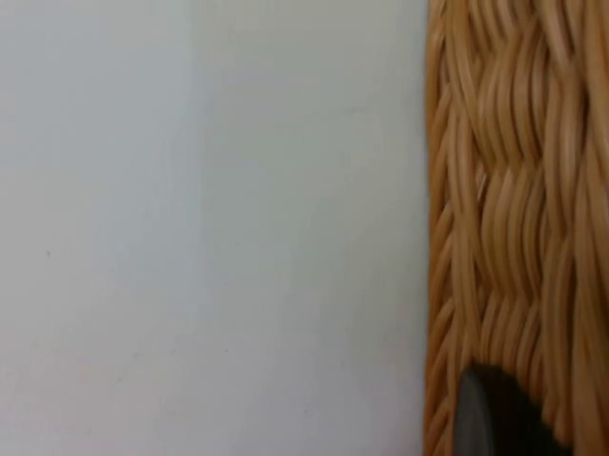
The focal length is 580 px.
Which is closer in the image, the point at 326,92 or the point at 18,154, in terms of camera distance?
the point at 18,154

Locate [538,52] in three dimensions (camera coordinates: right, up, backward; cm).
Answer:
(4.7, 3.8, -12.2)

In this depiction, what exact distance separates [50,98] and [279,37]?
5.4cm

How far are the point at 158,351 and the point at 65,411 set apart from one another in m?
0.021

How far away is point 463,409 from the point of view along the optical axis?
0.122 metres

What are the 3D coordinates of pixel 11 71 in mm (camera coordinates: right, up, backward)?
(-57, 32, -113)

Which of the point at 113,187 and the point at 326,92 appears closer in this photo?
the point at 113,187

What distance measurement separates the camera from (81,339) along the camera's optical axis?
119 millimetres

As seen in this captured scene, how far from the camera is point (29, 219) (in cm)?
11.4

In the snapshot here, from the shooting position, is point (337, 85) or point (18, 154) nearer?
point (18, 154)

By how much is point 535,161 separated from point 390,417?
77 millimetres

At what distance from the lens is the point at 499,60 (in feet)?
0.429

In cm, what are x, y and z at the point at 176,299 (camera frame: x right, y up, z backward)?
(-2.9, -1.4, -12.9)

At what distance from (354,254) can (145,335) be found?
56 mm

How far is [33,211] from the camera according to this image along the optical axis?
11.4cm

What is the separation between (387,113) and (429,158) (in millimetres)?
16

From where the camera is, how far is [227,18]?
0.134 m

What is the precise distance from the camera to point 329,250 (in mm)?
148

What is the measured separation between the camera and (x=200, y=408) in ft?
0.433

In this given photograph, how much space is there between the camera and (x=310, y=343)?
0.146 meters
